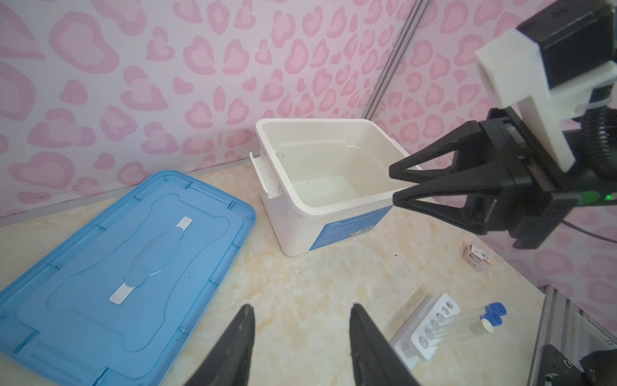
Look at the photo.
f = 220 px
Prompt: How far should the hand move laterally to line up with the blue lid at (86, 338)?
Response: About 280 millimetres to the left.

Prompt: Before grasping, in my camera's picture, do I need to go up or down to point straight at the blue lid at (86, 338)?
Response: Should be down.

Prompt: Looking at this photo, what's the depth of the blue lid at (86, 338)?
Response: Depth: 285 millimetres.

